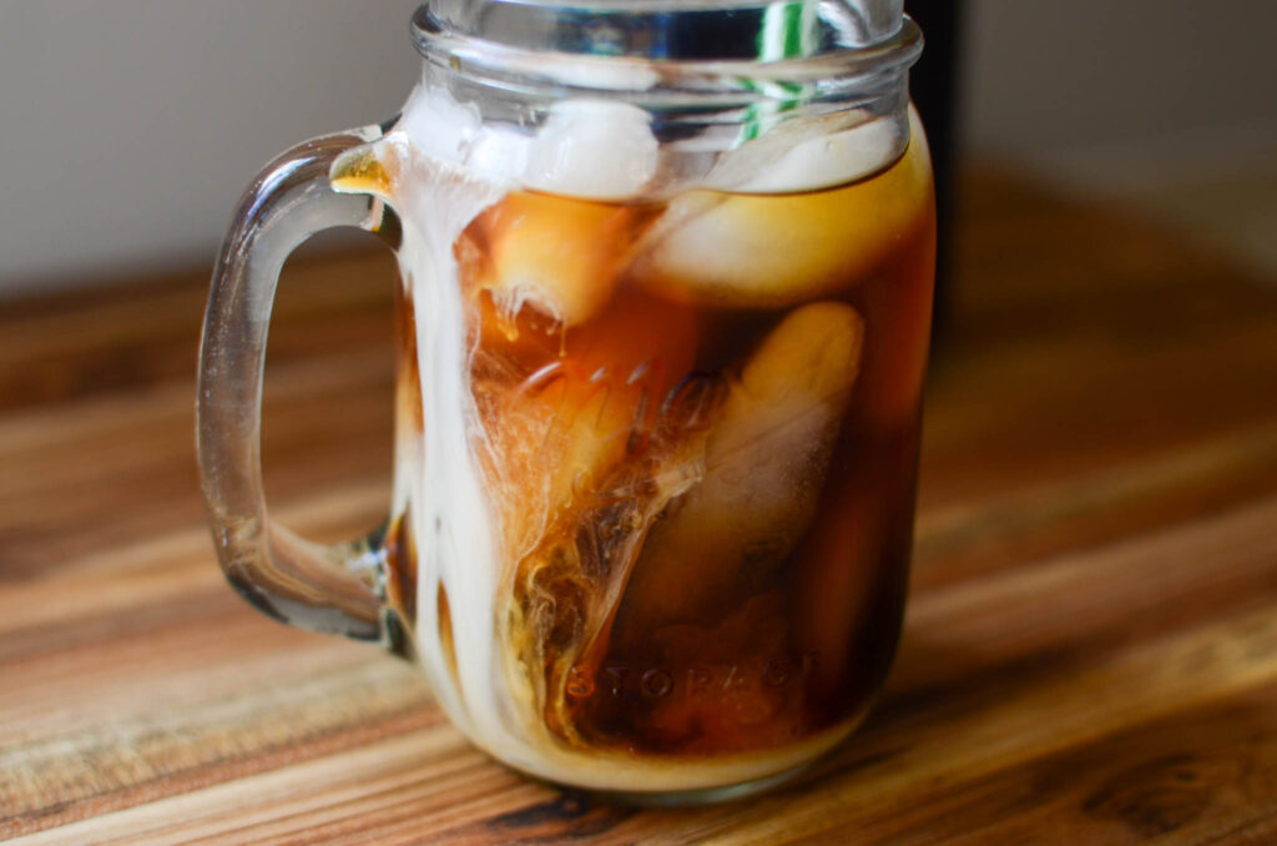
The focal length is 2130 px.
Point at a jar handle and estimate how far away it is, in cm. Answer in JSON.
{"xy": [237, 403], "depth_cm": 33.0}
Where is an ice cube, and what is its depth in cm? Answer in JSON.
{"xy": [752, 474], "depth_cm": 30.9}
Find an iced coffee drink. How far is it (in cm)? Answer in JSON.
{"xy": [650, 438], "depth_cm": 30.4}
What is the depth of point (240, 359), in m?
0.33
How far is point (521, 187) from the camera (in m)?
0.30
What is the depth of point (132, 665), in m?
0.37
